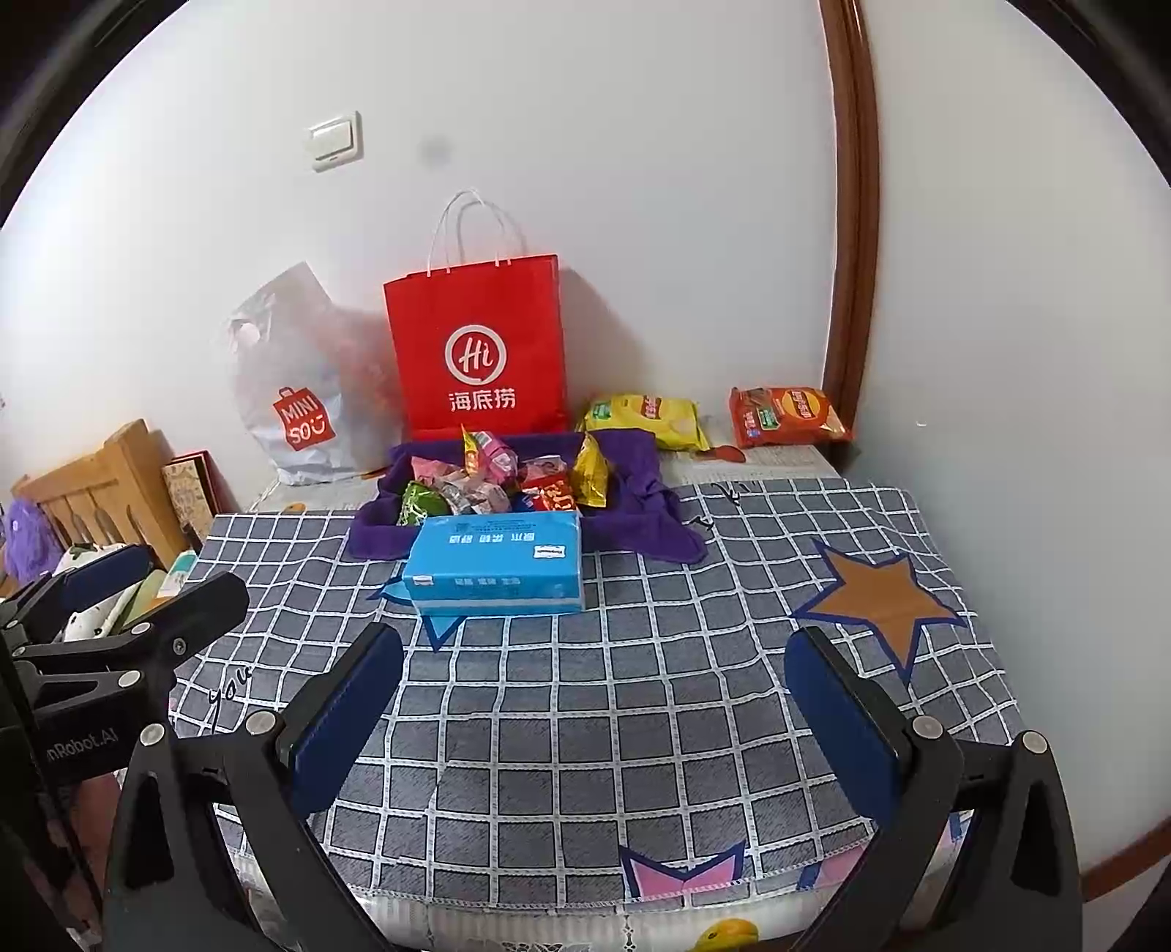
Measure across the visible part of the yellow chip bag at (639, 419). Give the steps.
Actual size ≈ 16.4 cm
Endpoints: (586, 413), (700, 427)
Apparent size = sqrt((700 - 586)^2 + (427 - 413)^2) = 115 px
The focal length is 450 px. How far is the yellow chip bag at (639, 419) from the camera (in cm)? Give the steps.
Depth = focal length * actual size / apparent size = 450 * 16.4 / 115 = 64.2 cm
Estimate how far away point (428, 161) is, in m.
0.483
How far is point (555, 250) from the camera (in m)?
0.585
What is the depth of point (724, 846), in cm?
21.6
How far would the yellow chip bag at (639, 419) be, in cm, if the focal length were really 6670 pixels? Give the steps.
Depth = focal length * actual size / apparent size = 6670 * 16.4 / 115 = 951.2 cm
